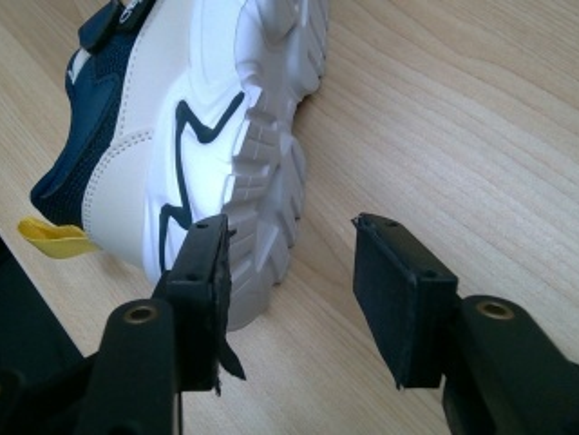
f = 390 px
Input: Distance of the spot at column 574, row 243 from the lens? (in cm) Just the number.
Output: 17.5
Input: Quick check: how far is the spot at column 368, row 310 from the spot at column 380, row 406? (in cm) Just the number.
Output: 9.3
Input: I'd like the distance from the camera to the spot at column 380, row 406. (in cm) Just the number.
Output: 16.6
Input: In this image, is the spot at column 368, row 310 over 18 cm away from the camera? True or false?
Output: false
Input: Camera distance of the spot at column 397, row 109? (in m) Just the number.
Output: 0.201
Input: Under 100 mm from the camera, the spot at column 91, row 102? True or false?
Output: false
